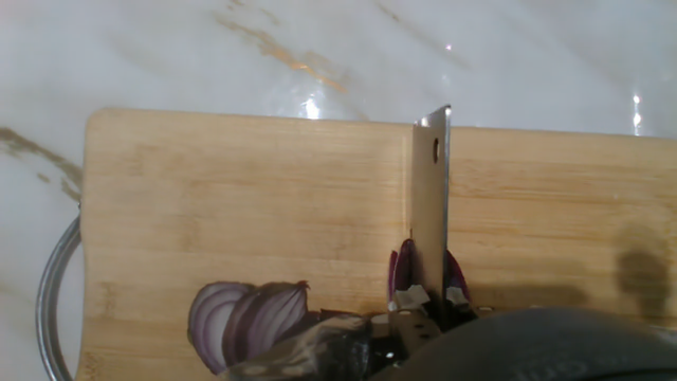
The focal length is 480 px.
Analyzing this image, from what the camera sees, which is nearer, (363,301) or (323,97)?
(363,301)

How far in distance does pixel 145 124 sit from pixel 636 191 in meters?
0.273

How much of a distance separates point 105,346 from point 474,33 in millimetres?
279

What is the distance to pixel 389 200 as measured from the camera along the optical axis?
0.266m

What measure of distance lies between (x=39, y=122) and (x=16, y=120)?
0.015 metres

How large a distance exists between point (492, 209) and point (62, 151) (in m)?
0.255

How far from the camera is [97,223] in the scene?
0.270 metres

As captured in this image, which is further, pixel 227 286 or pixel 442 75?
pixel 442 75

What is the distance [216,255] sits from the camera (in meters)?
0.268

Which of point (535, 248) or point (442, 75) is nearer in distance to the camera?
point (535, 248)

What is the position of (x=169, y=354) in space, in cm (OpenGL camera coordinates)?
(-9.8, -8.9, -26.8)

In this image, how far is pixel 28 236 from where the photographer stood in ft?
0.949

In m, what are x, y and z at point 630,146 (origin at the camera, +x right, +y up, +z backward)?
(0.156, 0.026, -0.262)

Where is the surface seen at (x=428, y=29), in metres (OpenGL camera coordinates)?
(0.050, 0.098, -0.287)

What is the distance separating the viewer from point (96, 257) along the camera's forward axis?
27.0cm

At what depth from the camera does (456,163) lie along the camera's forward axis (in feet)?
0.869

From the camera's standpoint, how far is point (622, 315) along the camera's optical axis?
0.857 ft

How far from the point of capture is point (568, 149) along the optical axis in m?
0.263

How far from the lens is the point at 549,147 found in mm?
264

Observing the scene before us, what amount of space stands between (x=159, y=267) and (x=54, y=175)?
0.091m

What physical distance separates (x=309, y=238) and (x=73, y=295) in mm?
147
